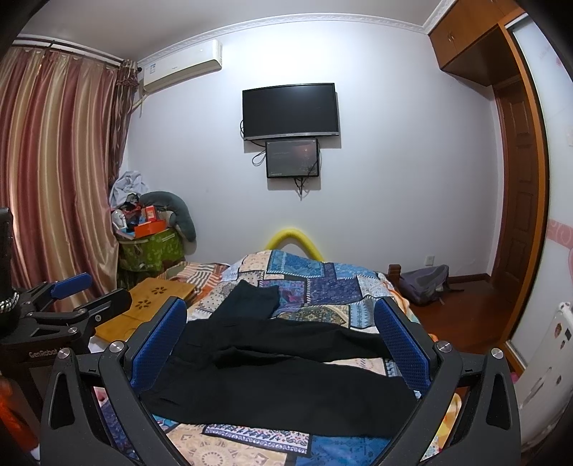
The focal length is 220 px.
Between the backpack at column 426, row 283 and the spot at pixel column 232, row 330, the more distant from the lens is the backpack at column 426, row 283.
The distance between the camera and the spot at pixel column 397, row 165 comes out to 1.46 m.
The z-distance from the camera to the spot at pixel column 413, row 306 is 1.39 m.
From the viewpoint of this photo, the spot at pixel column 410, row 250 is 1.62 m away.
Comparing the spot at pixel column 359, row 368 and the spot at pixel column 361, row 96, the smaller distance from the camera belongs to the spot at pixel column 359, row 368.
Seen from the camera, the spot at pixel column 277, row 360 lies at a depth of 0.39 m.
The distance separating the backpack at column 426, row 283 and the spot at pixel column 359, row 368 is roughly 1.40 m.
